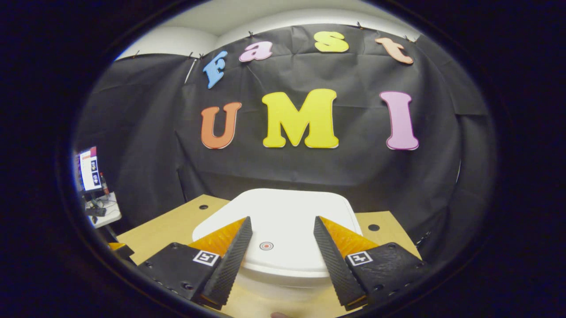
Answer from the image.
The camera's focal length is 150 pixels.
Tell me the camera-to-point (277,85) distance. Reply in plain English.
From the lens, point (277,85) is about 59.9 cm away.

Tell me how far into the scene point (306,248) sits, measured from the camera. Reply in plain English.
Along the camera's viewing axis, point (306,248) is 10.8 cm out.

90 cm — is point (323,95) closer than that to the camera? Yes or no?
Yes.

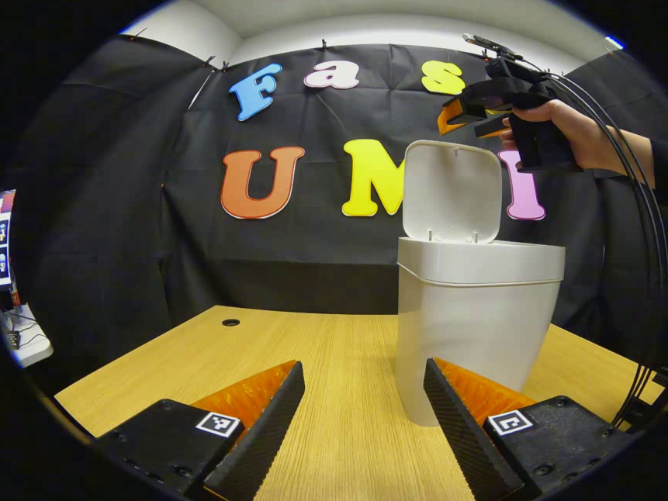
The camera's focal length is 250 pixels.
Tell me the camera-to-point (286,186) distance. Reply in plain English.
From the lens, point (286,186) is about 76.1 cm away.

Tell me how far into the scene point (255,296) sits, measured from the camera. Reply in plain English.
Along the camera's viewing axis, point (255,296) is 78.6 cm out.

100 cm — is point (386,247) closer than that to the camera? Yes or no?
Yes.

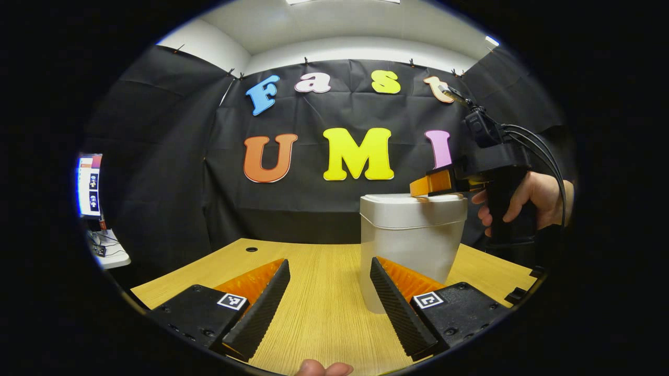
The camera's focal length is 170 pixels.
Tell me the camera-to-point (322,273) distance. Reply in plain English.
From the lens, point (322,273) is about 45.5 cm away.

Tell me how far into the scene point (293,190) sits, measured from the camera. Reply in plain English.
Along the camera's viewing axis, point (293,190) is 76.3 cm out.

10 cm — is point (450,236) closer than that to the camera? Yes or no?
No.

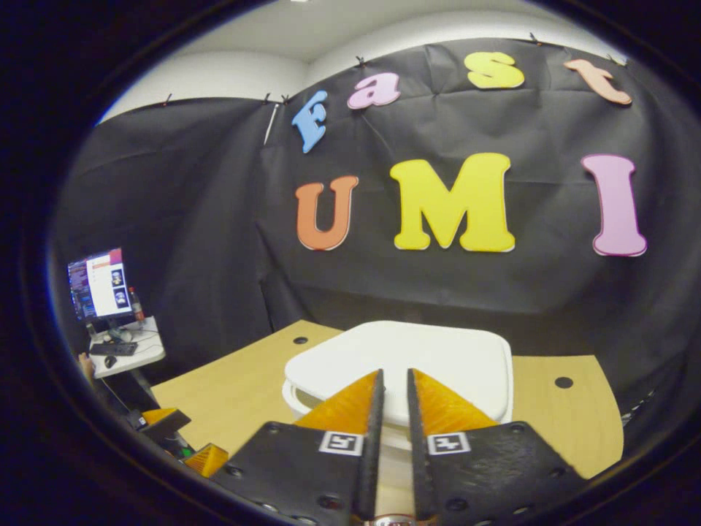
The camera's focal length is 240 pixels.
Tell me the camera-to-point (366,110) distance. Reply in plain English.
From the lens, point (366,110) is about 70.7 cm away.

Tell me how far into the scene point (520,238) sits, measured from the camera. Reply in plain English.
Along the camera's viewing axis, point (520,238) is 46.1 cm out.

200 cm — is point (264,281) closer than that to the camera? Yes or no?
Yes.

